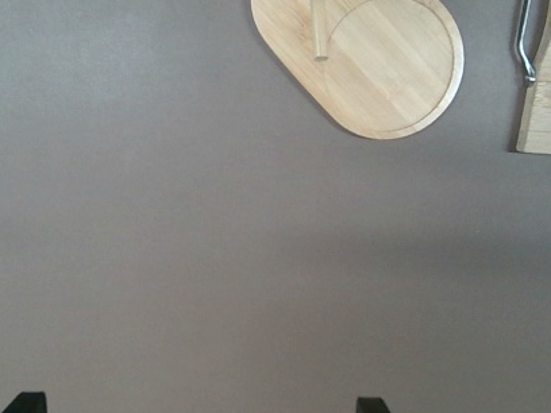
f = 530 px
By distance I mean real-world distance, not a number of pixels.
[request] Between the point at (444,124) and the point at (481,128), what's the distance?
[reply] about 3.5 cm
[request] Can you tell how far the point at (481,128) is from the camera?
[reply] about 52.1 cm
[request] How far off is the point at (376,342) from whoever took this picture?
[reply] about 56.3 cm
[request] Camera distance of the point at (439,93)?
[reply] about 50.7 cm
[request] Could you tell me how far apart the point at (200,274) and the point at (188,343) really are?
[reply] about 8.1 cm
